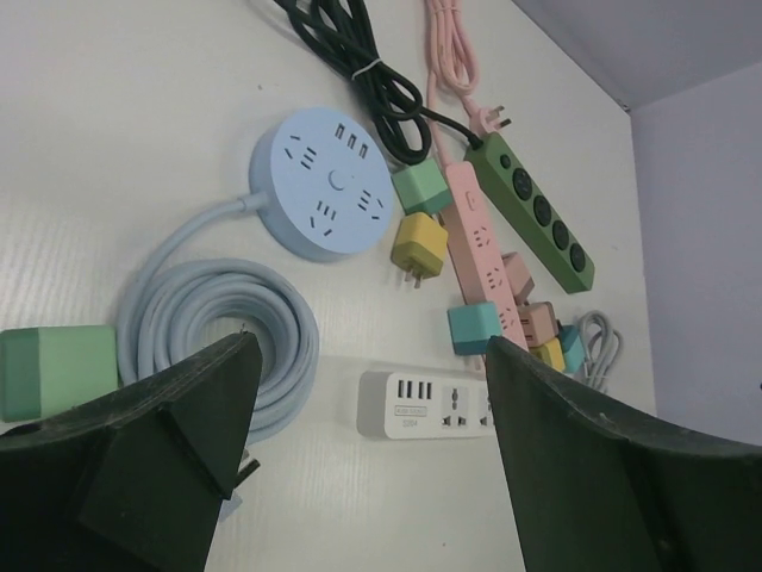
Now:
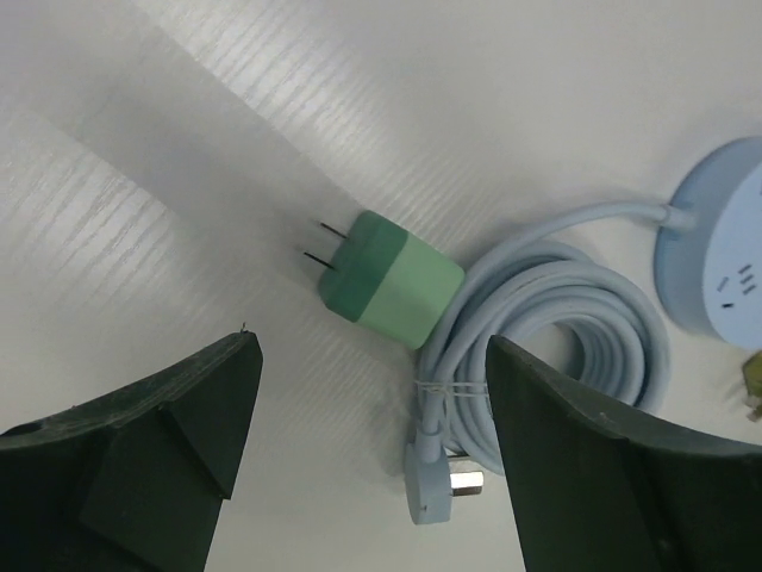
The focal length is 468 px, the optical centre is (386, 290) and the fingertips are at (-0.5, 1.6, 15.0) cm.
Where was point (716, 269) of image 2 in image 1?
[300, 217]
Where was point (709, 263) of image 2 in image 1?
[291, 217]
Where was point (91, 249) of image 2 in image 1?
out of view
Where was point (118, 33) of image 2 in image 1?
out of view
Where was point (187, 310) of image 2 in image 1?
out of view
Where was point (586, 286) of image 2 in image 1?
[206, 280]
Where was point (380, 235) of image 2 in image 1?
[14, 346]
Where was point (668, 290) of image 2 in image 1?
[292, 245]
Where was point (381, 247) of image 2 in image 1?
[20, 358]
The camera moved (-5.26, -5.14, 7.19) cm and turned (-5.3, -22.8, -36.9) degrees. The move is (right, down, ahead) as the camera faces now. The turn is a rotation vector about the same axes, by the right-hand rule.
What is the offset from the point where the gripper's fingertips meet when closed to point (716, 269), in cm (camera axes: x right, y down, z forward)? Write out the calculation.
Same point in image 1: (300, 217)
Lens distortion: small
Without the rotation = (300, 217) rotated by (5.3, 22.8, 36.9) degrees = (555, 193)
Parallax in x = 555 - 716 = -161 px
Pixels from centre = 555 - 386 = 169 px
Depth = (focal length * move right - pixels from centre * move ahead) / parallax = (468 * (-5.26) - 169 * 7.19) / (-161) = (-2461.68 - 1215.11) / (-161) = -3676.79 / (-161) = 22.8 cm
Right of the camera: about 16.3 cm
Down from the camera: about -1.0 cm
Offset = (right, down, depth) - fingertips = (16.3, -1.0, 22.8) - (-0.5, 1.6, 15.0) = (16.8, -2.6, 7.8) cm
Would the fingertips close on that exact spot? no
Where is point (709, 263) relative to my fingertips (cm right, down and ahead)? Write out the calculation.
Same point in image 1: (291, 217)
Lens distortion: small
Without the rotation = (291, 217) rotated by (5.3, 22.8, 36.9) degrees = (547, 188)
Parallax in x = 547 - 709 = -162 px
Pixels from centre = 547 - 386 = 161 px
Depth = (focal length * move right - pixels from centre * move ahead) / parallax = (468 * (-5.26) - 161 * 7.19) / (-162) = (-2461.68 - 1157.59) / (-162) = -3619.27 / (-162) = 22.3 cm
Right of the camera: about 15.6 cm
Down from the camera: about -1.3 cm
Offset = (right, down, depth) - fingertips = (15.6, -1.3, 22.3) - (-0.5, 1.6, 15.0) = (16.1, -2.9, 7.3) cm
Would the fingertips close on that exact spot? no
